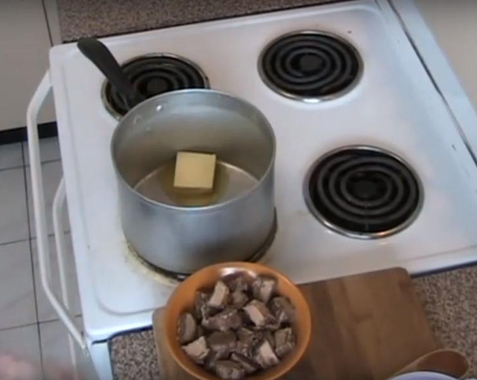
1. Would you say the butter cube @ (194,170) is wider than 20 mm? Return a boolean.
true
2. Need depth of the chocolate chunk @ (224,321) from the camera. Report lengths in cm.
149.1 cm
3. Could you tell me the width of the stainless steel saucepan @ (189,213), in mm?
201 mm
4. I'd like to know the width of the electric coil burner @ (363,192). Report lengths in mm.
158 mm
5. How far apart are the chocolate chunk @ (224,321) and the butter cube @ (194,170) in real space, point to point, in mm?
273 mm
